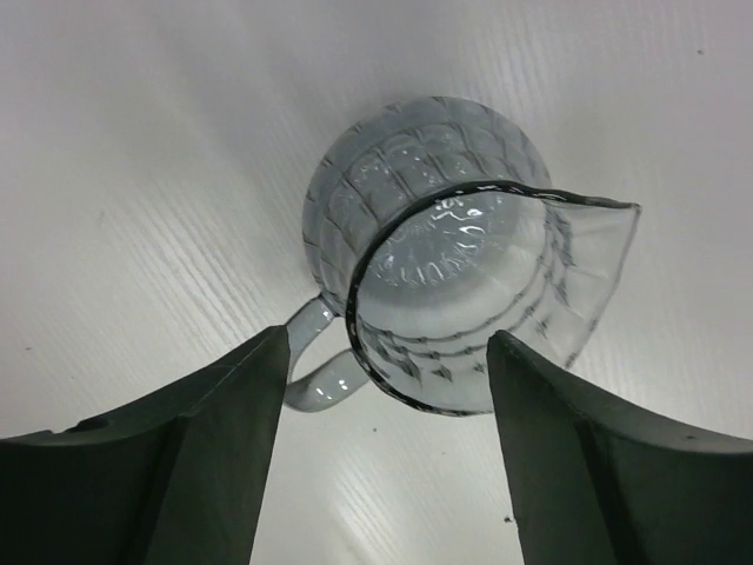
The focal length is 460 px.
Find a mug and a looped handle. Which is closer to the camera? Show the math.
Mug: pixel (442, 241), depth ≈ 22.2 cm
Looped handle: pixel (338, 377), depth ≈ 15.0 cm
Compare the depths: 15.0 < 22.2
Answer: looped handle
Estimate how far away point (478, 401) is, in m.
0.151
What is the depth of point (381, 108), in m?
0.195
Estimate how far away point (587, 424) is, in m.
0.076
